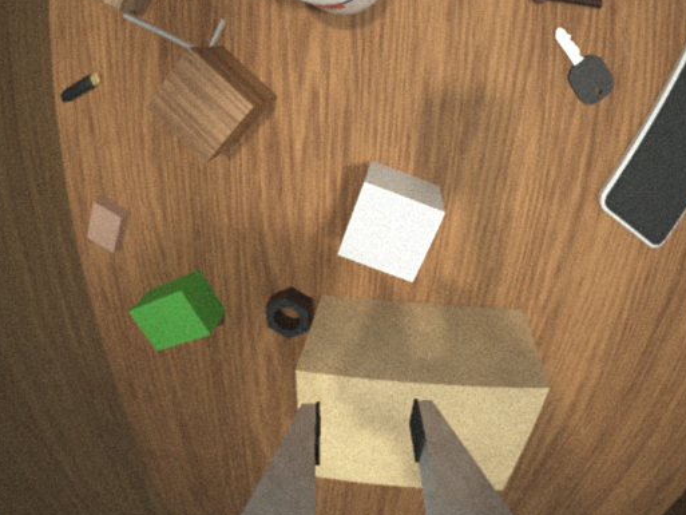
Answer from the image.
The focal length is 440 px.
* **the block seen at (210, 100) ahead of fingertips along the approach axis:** 6.2 in
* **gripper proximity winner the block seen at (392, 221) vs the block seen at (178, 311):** the block seen at (392, 221)
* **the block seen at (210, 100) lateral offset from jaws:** left: 3.0 in
